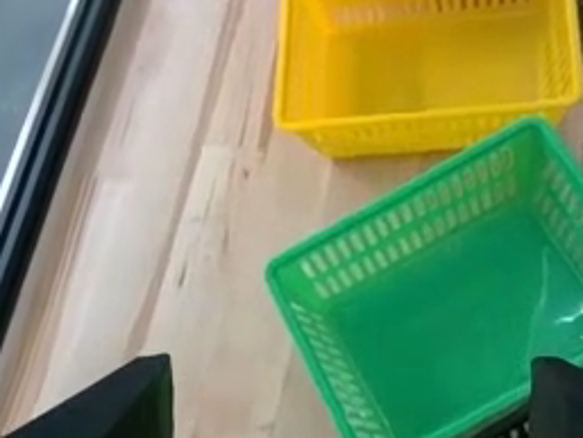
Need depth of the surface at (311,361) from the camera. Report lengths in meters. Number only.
0.327

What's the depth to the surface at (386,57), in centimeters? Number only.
45.0

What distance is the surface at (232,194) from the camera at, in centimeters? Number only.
44.4

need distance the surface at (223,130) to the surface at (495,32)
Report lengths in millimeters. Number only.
172

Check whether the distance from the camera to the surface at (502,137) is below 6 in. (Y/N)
N.

